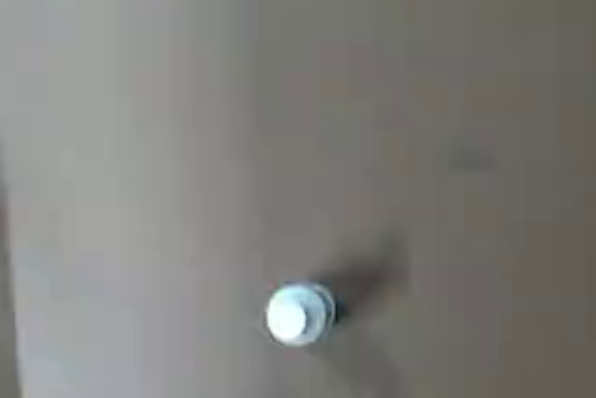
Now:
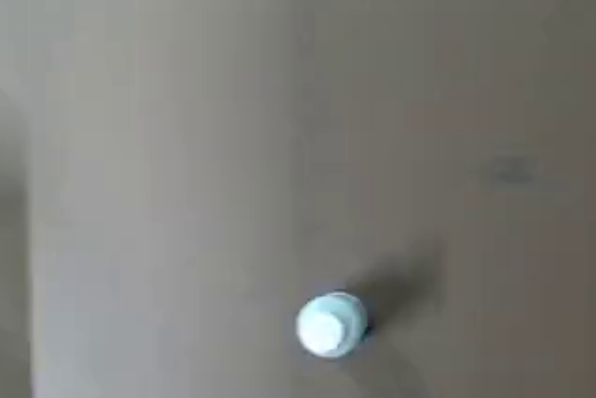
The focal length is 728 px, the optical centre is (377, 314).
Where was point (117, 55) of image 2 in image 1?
[85, 69]
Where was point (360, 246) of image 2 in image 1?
[326, 239]
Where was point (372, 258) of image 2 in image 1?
[337, 249]
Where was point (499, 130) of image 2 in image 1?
[453, 120]
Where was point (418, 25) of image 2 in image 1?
[370, 24]
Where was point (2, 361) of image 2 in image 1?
out of view
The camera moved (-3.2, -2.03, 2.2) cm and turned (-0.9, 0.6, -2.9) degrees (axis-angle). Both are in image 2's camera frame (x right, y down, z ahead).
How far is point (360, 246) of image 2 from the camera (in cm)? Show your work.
In image 1: (326, 239)
Lens distortion: small
With the camera's turn undone = (326, 239) rotated by (0.9, -0.6, 2.9) degrees = (322, 225)
Shift in x = 322 - 360 = -38 px
Pixels from centre = 322 - 377 = -55 px
Depth = (focal length * move right - pixels from centre * move ahead) / shift = (728 * (-3.2) - (-55) * 2.2) / (-38) = (-2329.6 - (-121)) / (-38) = -2208.6 / (-38) = 58.1 cm
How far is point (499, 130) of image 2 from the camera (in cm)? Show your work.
In image 1: (453, 120)
Lens distortion: small
With the camera's turn undone = (453, 120) rotated by (0.9, -0.6, 2.9) degrees = (456, 112)
Shift in x = 456 - 499 = -43 px
Pixels from centre = 456 - 377 = 79 px
Depth = (focal length * move right - pixels from centre * move ahead) / shift = (728 * (-3.2) - 79 * 2.2) / (-43) = (-2329.6 - 173.8) / (-43) = -2503.4 / (-43) = 58.2 cm
